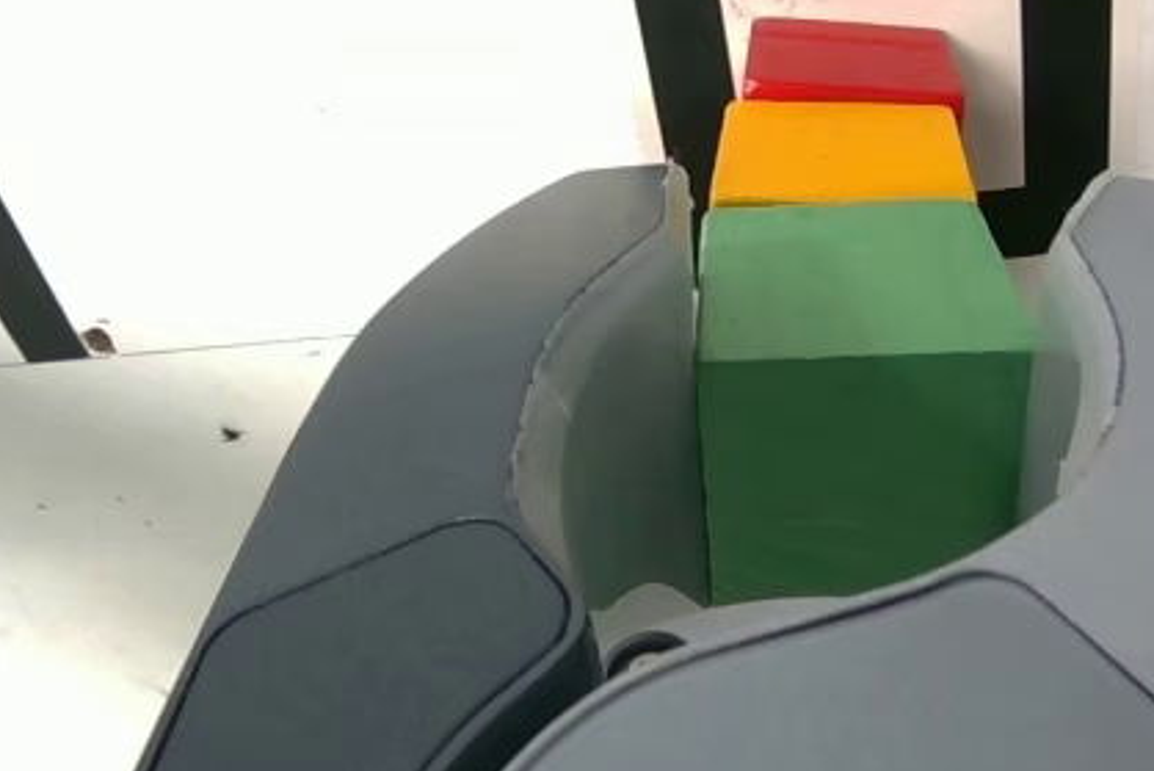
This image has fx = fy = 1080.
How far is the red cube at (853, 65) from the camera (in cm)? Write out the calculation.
Actual size ≈ 4.0 cm
Edge pixels: (749, 54), (957, 76)
Size in the image = √((957 − 749)² + (76 − 54)²) = 209 px
Depth = focal length × actual size / size in the image = 1080 × 4.0 / 209 = 20.7 cm
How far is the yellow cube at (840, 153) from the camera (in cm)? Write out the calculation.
Actual size ≈ 3.9 cm
Edge pixels: (719, 153), (962, 153)
Size in the image = 962 − 719 = 243 px
Depth = focal length × actual size / size in the image = 1080 × 3.9 / 243 = 17.3 cm
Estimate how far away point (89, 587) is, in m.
0.343
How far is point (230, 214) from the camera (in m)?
0.265
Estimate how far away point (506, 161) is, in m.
0.251
